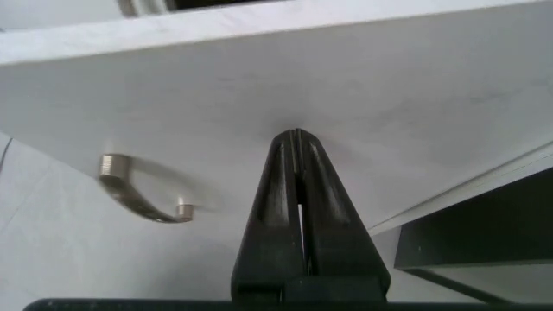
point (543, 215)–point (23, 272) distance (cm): 125.9
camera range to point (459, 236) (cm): 56.6
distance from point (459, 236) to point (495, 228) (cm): 10.1
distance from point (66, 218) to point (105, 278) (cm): 24.4
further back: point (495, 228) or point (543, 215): point (495, 228)
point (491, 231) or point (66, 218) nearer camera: point (491, 231)
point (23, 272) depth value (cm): 84.7
